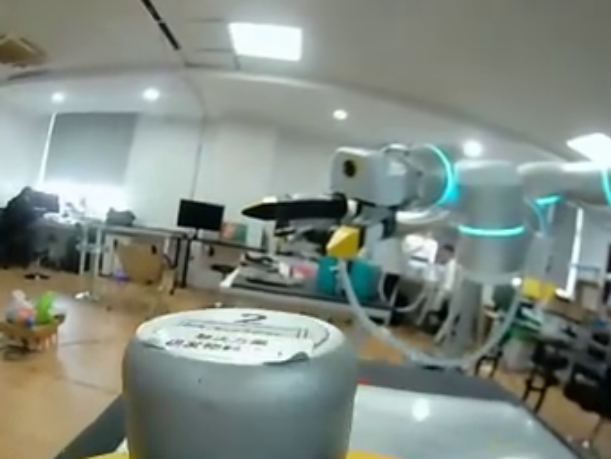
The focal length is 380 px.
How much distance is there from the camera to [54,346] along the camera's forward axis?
2.102 meters

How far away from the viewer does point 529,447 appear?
41.1 centimetres

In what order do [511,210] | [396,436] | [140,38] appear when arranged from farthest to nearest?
1. [140,38]
2. [511,210]
3. [396,436]

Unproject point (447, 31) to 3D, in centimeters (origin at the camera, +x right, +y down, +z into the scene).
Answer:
(108.4, -148.7, 240.6)

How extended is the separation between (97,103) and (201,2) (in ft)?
9.405

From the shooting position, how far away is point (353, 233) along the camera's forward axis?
39.2 centimetres

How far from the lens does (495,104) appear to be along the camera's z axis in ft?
11.061

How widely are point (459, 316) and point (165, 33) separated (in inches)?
127.04

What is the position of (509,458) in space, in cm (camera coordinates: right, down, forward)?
(28.4, 27.8, 37.9)

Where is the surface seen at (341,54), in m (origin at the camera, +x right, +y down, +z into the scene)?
(0.368, -1.585, 3.178)

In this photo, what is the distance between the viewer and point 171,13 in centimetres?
260.2

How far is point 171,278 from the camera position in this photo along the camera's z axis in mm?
4237

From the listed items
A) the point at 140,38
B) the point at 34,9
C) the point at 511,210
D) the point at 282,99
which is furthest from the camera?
the point at 282,99

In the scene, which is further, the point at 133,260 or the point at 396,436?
the point at 133,260

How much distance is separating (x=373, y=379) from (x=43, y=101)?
5.569m

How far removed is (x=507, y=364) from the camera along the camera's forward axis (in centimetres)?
352.0

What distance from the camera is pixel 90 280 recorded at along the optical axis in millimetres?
4203

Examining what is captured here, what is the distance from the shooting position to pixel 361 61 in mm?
3256

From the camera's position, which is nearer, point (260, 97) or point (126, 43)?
point (126, 43)

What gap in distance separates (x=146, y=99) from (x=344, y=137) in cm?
269.4

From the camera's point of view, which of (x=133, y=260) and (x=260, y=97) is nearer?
(x=133, y=260)

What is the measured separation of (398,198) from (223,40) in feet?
10.610

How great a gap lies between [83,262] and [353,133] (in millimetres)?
3978
